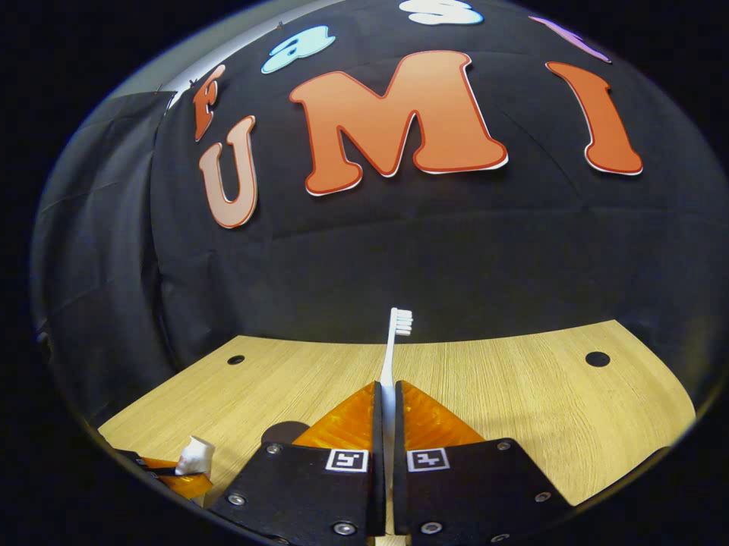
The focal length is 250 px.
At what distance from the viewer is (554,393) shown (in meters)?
0.24

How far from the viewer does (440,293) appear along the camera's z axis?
1.458 feet

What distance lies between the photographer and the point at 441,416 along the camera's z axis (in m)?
0.09

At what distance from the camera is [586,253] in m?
0.30

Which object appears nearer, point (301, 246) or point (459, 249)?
point (459, 249)

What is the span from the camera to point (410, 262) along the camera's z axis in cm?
43.9

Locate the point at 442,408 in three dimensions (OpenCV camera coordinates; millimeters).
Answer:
(38, 78, 101)

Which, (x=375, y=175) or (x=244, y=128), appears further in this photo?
(x=244, y=128)

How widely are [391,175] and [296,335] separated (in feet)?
1.72

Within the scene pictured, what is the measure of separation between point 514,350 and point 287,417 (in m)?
0.45

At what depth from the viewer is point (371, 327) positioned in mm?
538

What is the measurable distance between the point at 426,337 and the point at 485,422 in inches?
10.52

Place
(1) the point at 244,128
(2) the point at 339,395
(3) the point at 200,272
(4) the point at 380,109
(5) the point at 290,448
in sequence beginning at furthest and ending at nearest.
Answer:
(3) the point at 200,272 > (1) the point at 244,128 > (2) the point at 339,395 > (4) the point at 380,109 > (5) the point at 290,448

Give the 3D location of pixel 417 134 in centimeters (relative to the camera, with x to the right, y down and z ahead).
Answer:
(7.9, -25.5, 32.7)

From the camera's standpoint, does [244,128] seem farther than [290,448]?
Yes

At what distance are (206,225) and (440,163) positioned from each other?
65.1 centimetres

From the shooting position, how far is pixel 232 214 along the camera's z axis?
553mm

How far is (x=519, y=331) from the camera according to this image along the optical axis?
42.1cm

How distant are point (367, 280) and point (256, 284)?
327 millimetres

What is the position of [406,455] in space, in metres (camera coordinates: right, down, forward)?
(0.013, 0.075, 0.063)

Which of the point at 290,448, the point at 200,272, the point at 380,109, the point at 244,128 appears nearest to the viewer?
the point at 290,448

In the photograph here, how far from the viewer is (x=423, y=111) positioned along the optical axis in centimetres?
30.1

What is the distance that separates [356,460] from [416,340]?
1.577 feet
